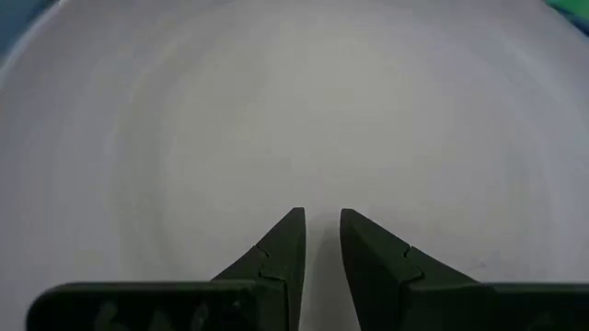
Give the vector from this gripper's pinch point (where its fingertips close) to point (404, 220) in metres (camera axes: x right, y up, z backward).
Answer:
(0.036, -0.003, -0.019)

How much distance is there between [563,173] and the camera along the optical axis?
130mm

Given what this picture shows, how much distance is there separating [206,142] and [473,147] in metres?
0.131

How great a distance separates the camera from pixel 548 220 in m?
0.112

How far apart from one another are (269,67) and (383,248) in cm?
11.7

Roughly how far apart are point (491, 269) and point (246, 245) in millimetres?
95

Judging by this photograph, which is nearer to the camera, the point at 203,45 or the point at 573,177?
the point at 573,177

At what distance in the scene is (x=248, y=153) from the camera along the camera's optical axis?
135 mm

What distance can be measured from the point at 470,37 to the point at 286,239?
173 mm

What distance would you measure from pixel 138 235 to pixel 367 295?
0.088 meters

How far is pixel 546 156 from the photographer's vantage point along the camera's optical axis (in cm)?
13.8

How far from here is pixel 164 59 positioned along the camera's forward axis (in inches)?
5.85

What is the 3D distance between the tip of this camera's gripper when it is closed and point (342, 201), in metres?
0.021

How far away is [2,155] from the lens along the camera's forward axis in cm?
9.9

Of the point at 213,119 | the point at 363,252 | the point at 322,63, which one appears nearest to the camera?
the point at 363,252

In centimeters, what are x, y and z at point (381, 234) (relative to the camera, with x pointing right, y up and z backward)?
(2.3, -1.9, -8.3)

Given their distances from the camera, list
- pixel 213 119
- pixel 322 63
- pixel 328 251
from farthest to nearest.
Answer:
pixel 322 63 → pixel 213 119 → pixel 328 251

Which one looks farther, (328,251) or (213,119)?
(213,119)

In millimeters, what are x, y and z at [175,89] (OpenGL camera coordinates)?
(-59, 38, -143)

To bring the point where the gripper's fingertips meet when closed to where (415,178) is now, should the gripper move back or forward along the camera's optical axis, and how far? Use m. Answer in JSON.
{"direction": "forward", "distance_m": 0.027}

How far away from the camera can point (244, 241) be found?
12.3 centimetres

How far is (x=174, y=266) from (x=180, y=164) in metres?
0.042

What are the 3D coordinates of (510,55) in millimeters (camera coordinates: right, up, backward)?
(119, 63, -165)

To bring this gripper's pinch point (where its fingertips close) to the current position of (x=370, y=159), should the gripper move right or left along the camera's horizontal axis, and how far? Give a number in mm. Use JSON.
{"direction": "right", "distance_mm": 24}

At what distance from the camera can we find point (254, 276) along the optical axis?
0.196 ft

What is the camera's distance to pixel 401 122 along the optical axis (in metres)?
0.152

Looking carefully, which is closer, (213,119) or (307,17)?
(213,119)
